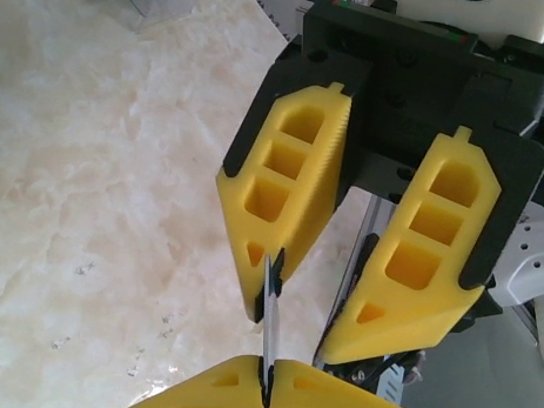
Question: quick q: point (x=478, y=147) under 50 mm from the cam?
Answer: No

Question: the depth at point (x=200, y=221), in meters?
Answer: Roughly 0.404 m.

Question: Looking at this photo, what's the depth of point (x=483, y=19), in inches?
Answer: Depth: 5.3 in.

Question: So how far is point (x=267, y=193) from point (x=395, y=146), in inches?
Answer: Roughly 2.3 in.

